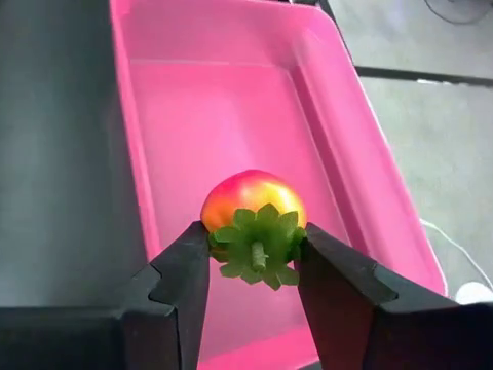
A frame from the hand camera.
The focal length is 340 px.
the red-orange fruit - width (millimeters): 31
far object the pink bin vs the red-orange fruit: pink bin
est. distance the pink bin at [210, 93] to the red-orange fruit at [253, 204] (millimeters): 219
